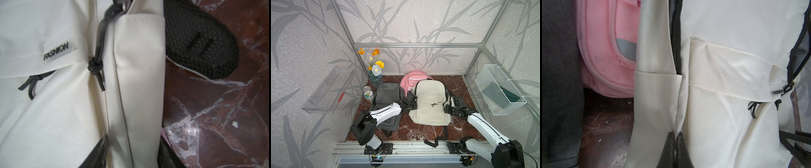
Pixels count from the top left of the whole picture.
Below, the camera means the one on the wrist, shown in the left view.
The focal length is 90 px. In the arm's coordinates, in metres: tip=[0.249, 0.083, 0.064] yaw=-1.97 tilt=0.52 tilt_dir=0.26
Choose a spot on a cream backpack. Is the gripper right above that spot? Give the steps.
Cream backpack: at (58, 116)
Going straight down, the gripper lands at: (132, 138)
Gap right in the picture: about -0.087 m
Gap up in the picture: about 0.014 m
Picture right, in the arm's axes = (cos(yaw), sin(yaw)) = (cos(-1.97), sin(-1.97)) = (-0.389, -0.921)
Picture up, in the arm's axes = (-sin(yaw), cos(yaw)) = (0.921, -0.389)
Move = gap right * picture right + gap up * picture up = -0.087 * (-0.389, -0.921) + 0.014 * (0.921, -0.389) = (0.047, 0.075) m
Goal = tip + move = (0.249, 0.083) + (0.047, 0.075) = (0.296, 0.158) m
Distance to move = sqrt(0.047^2 + 0.075^2) = 0.089 m
Lined up (within 0.02 m)? 0.089 >= 0.02, so no
